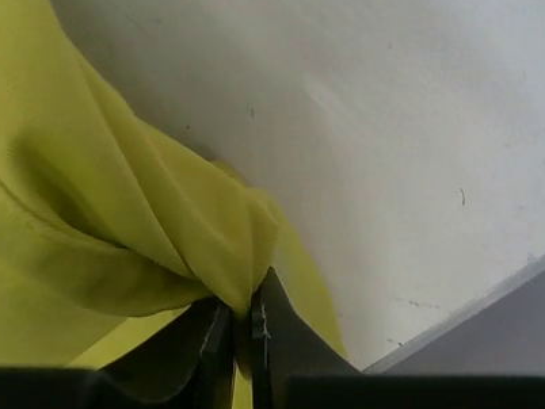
Query: In this picture, how far from the camera is the spot at pixel (157, 103)? Use a full sentence.
Result: Relative to the camera, the spot at pixel (157, 103) sits at a depth of 21.9 centimetres.
Query: Find which of the spot at pixel (220, 275) and the spot at pixel (454, 287) lies farther from the camera. Use a full sentence.
Result: Out of the spot at pixel (220, 275) and the spot at pixel (454, 287), the one further from the camera is the spot at pixel (454, 287).
Query: Judge whether the spot at pixel (484, 285) lies more than 60 centimetres away from the camera. Yes or no?
Result: No.
Query: Distance of the spot at pixel (220, 275) relative to the spot at pixel (157, 103)? Use a full sentence.
Result: Measured in 3D, the distance from the spot at pixel (157, 103) to the spot at pixel (220, 275) is 11.5 centimetres.
Query: How far from the camera would you say the spot at pixel (247, 76) is? Use a full sentence.
Result: The camera's distance to the spot at pixel (247, 76) comes out to 21.0 centimetres.
Query: The spot at pixel (241, 85) is less than 40 centimetres from camera, true? Yes or no?
Result: Yes.
Query: The spot at pixel (454, 287) from the spot at pixel (247, 76), distance? Use a full sentence.
Result: Between the spot at pixel (454, 287) and the spot at pixel (247, 76), the distance is 14.7 centimetres.
